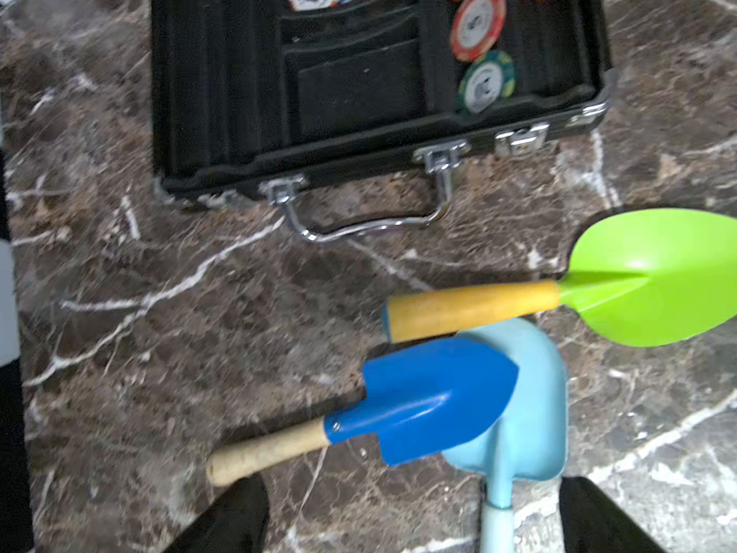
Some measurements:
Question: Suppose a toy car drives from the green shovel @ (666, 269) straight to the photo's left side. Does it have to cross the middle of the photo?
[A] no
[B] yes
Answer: B

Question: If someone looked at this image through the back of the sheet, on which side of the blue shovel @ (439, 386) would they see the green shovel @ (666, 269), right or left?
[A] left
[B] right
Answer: A

